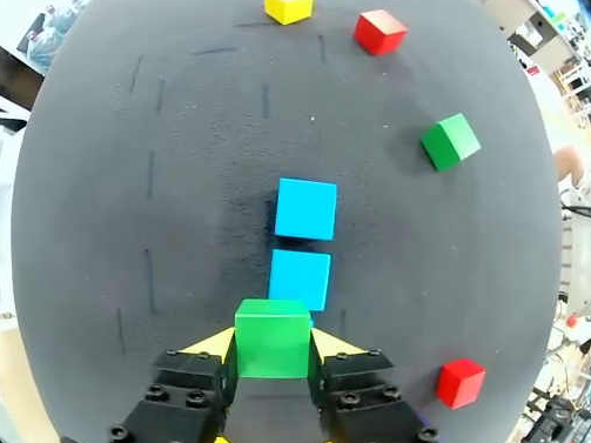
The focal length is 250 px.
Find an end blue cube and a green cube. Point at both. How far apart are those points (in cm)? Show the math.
End blue cube: pixel (306, 206), depth ~ 12.5 cm
Green cube: pixel (450, 141), depth ~ 12.3 cm
Gap across the image ~ 11.1 cm
Depth gap = 12.5 - 12.3 = 0.2 cm
Total distance = sqrt(gap across the image**2 + depth gap**2) = sqrt(11.1**2 + 0.2**2) = 11.1 cm
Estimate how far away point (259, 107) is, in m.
0.157
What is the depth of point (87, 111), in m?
0.161
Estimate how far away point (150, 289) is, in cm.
15.6
